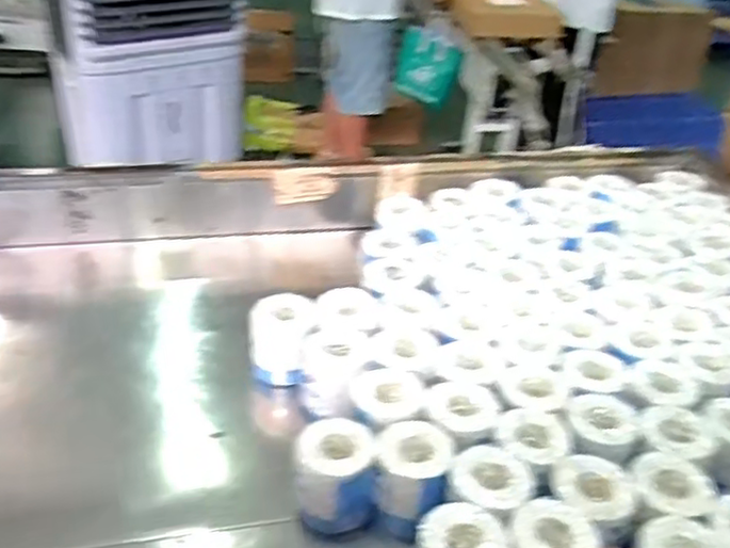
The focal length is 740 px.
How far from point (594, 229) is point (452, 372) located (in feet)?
1.694

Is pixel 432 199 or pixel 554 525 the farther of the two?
pixel 432 199

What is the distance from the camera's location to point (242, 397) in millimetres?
1595

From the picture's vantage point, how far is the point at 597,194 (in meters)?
1.502

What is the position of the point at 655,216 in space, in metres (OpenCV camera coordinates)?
(0.574, -0.112, 1.454)

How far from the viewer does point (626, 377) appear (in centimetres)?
104.4

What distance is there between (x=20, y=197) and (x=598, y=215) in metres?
1.119

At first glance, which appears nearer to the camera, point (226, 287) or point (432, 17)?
point (226, 287)

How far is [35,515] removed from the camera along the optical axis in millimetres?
1418

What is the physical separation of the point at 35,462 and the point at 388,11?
204.5cm

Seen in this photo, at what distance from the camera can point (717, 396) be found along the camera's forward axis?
102.6 centimetres

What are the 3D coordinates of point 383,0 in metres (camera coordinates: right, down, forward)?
(0.068, -1.022, 2.755)

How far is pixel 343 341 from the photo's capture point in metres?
1.097

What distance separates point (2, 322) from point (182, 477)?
47.8 centimetres

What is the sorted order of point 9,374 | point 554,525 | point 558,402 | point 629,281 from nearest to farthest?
point 554,525 < point 558,402 < point 629,281 < point 9,374

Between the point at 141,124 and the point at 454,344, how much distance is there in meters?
2.082

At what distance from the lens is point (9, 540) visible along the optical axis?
1.386 meters

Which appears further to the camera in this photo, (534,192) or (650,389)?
(534,192)

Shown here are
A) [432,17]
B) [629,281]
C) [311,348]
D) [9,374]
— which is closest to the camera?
[311,348]

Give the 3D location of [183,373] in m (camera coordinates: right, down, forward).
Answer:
(-0.383, 0.210, 1.556)

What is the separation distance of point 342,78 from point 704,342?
191.8cm

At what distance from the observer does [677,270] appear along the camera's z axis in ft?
4.177

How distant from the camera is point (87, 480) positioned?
57.93 inches
